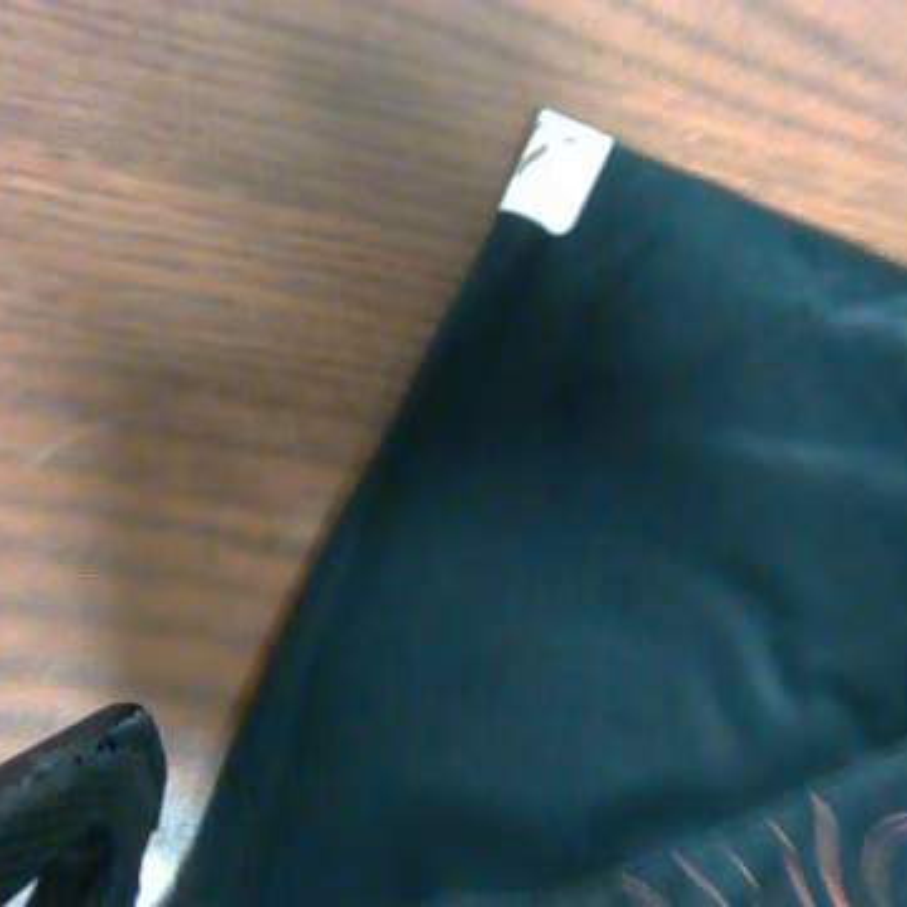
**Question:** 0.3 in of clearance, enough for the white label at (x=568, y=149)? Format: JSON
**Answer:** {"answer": false}

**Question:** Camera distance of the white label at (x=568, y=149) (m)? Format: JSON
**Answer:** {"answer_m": 0.209}

